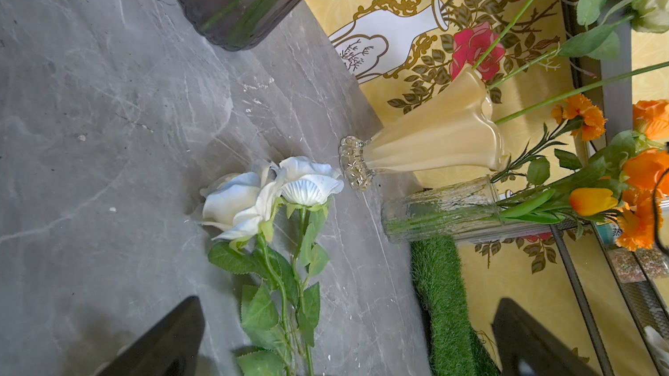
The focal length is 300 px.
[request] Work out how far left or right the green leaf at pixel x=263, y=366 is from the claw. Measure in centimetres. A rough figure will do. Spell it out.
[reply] left seven centimetres
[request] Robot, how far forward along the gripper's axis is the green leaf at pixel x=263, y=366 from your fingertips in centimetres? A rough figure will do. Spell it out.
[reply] eight centimetres
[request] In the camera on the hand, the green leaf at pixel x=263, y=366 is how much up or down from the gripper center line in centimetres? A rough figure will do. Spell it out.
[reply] down eighteen centimetres
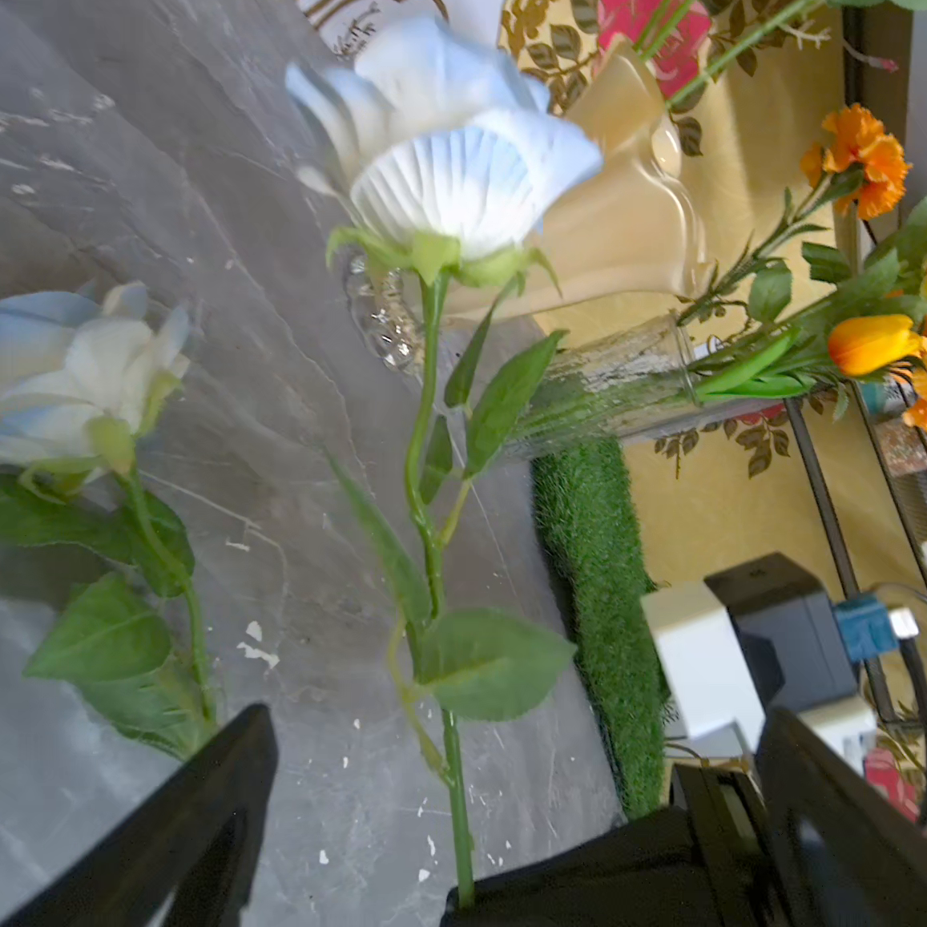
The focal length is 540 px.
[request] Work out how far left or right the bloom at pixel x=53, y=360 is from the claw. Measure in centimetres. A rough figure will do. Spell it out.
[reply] left fourteen centimetres
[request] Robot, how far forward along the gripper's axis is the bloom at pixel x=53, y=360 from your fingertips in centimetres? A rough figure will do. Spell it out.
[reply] nine centimetres
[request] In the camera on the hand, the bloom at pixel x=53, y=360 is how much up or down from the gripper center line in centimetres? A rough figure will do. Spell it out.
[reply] up three centimetres
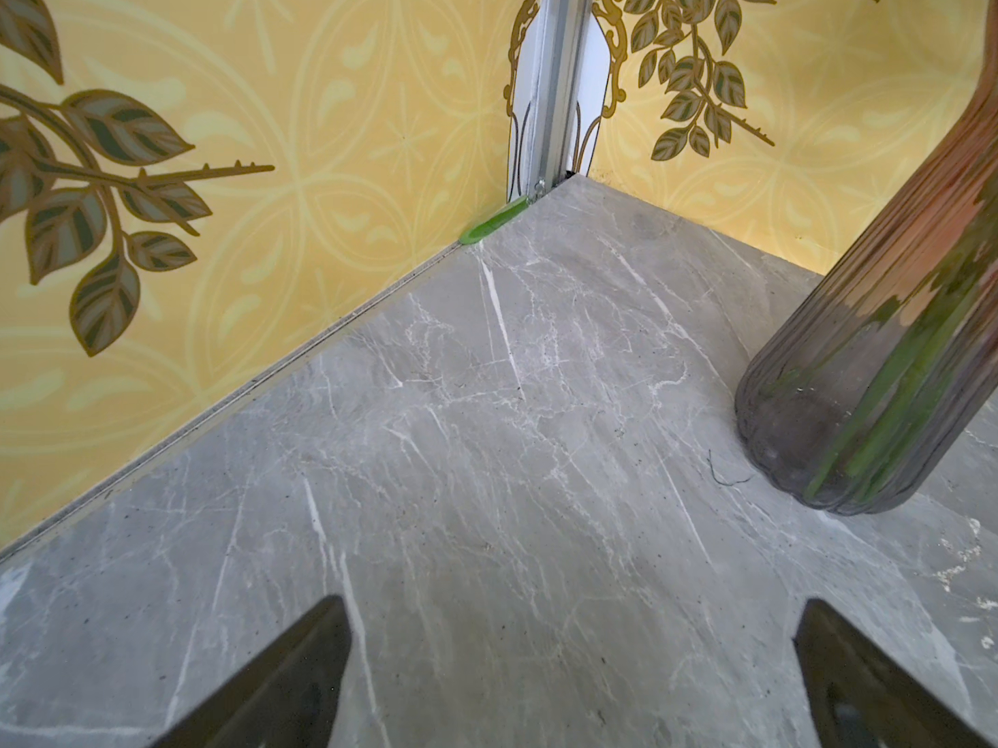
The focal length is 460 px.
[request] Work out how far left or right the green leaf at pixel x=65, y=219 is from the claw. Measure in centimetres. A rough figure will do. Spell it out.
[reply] left twenty centimetres
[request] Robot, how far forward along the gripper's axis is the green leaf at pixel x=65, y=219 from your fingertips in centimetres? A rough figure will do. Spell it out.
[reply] thirteen centimetres
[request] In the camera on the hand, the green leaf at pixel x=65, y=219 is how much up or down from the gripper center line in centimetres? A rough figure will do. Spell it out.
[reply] up five centimetres
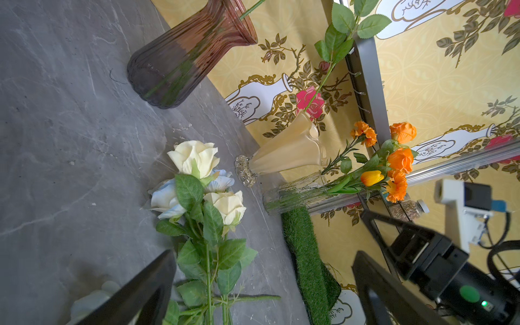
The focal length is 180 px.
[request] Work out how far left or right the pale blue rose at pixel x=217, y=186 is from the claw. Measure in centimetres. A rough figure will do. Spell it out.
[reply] left eight centimetres
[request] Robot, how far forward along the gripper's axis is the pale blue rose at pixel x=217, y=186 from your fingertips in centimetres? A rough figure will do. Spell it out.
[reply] twenty-one centimetres
